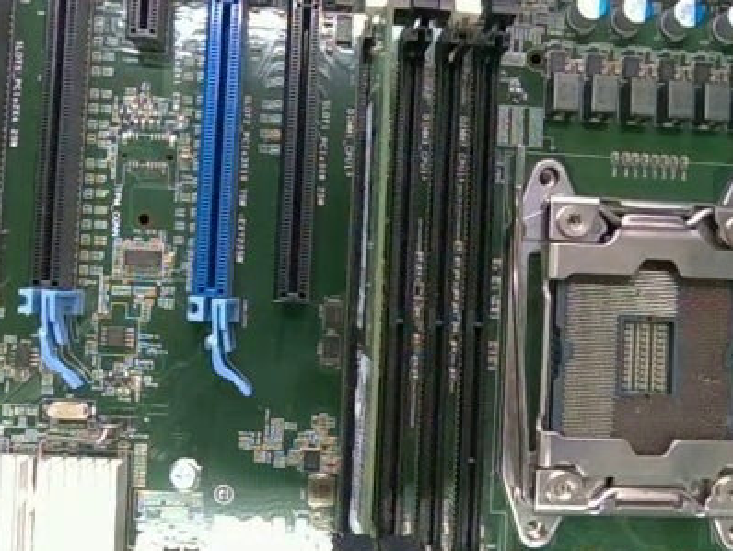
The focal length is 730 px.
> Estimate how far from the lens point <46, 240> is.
The z-distance from the camera to point <46, 240> is 0.184 meters.
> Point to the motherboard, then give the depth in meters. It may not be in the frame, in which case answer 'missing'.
<122, 448>, 0.187 meters
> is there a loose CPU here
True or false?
False
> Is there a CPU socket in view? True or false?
True
